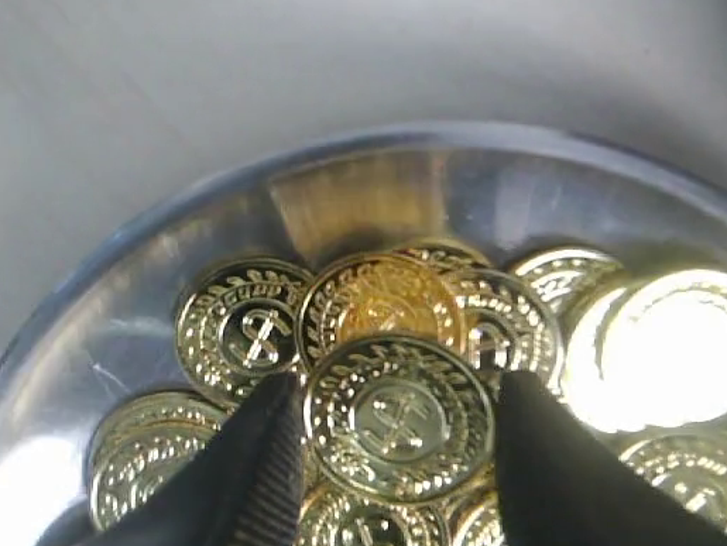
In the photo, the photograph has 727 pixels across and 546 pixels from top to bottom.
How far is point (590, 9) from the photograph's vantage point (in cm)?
14.2

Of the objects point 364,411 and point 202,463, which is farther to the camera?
point 364,411

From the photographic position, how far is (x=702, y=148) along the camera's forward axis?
147 mm

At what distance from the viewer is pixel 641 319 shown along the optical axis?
0.142 meters

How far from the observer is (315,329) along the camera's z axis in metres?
0.151

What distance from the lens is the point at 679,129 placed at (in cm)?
14.7

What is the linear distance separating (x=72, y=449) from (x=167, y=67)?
0.087m

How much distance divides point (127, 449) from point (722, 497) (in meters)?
0.130

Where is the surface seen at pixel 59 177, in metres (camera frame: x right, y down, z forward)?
(-0.066, -0.021, 0.153)

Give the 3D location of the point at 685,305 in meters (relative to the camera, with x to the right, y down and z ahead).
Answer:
(0.066, 0.007, 0.141)

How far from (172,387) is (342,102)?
0.242ft

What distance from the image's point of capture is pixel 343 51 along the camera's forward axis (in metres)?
0.146

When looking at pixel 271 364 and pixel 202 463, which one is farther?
pixel 271 364

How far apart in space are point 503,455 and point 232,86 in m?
0.093

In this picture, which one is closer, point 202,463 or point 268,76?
point 202,463

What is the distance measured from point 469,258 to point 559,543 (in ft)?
0.247

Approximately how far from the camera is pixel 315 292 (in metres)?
0.151

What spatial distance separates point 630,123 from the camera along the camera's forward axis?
0.146m

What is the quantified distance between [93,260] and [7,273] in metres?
0.023

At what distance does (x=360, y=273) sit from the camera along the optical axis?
0.490 feet

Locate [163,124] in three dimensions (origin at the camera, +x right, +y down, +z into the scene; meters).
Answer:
(-0.043, -0.032, 0.150)
